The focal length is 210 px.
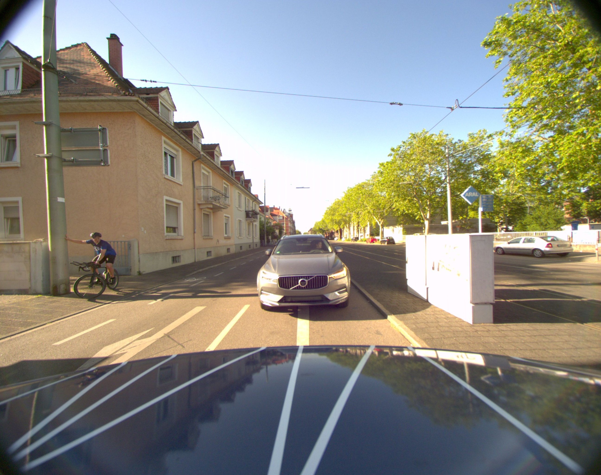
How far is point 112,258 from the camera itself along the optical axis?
263 inches

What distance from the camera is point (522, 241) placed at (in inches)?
585

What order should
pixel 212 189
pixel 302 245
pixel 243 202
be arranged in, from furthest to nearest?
pixel 243 202, pixel 212 189, pixel 302 245

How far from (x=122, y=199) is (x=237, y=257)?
33.7ft

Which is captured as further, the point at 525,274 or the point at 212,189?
the point at 212,189

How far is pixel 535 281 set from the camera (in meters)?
6.63

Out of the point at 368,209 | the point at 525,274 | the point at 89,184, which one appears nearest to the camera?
the point at 525,274

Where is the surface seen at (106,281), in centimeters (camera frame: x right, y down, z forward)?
(-616, 132, 667)

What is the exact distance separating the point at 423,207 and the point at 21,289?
124 feet

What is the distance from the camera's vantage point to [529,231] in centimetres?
2232

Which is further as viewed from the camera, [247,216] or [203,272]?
[247,216]

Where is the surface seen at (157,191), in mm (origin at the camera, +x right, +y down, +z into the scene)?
(-7226, -2441, 10589)

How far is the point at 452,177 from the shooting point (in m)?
27.0

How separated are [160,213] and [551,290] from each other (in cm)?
1500

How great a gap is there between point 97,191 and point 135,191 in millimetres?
1614

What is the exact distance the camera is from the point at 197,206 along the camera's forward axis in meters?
14.6

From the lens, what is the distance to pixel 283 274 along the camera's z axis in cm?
408

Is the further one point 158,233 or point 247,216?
point 247,216

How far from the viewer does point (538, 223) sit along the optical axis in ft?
69.7

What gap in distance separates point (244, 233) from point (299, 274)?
22804 mm

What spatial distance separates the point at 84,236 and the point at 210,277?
18.7 ft

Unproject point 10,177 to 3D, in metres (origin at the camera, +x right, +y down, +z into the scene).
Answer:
(-12.72, -2.73, 9.20)

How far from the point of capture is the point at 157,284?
8.38m
